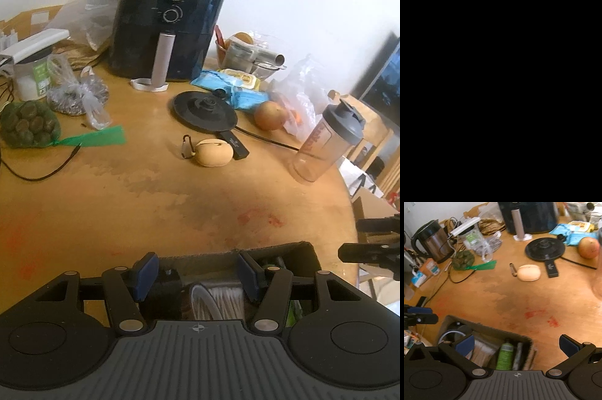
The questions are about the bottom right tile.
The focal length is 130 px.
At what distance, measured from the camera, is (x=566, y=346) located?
9.9 cm

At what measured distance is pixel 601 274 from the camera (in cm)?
22.1

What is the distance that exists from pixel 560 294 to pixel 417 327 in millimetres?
534

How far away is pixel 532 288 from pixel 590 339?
210mm

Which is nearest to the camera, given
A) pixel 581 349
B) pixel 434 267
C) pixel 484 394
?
pixel 484 394

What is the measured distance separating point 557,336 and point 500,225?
685 millimetres

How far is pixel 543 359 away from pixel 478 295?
0.916ft

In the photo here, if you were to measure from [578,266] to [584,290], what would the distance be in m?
0.101

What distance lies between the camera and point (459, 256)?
21.44 inches

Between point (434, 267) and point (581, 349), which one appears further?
point (434, 267)

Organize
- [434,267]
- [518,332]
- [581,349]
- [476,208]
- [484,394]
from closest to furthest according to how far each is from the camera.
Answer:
[484,394]
[581,349]
[518,332]
[434,267]
[476,208]

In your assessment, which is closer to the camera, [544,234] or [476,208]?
[544,234]

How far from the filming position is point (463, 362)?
66 millimetres

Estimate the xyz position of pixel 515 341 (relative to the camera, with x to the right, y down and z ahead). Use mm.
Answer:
(25, 84, 257)

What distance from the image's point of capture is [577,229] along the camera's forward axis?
0.411 meters

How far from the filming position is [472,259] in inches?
21.60

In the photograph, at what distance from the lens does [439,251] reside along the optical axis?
65.0 centimetres

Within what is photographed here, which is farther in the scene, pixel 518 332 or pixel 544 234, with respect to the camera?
pixel 544 234

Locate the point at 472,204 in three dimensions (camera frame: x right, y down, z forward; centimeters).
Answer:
(-27.6, -78.1, 81.9)

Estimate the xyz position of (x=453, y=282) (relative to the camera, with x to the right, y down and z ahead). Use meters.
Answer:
(-0.210, -0.078, 0.515)

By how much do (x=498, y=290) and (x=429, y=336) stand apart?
293 millimetres

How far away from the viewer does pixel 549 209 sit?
441mm

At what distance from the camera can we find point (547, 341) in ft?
0.870
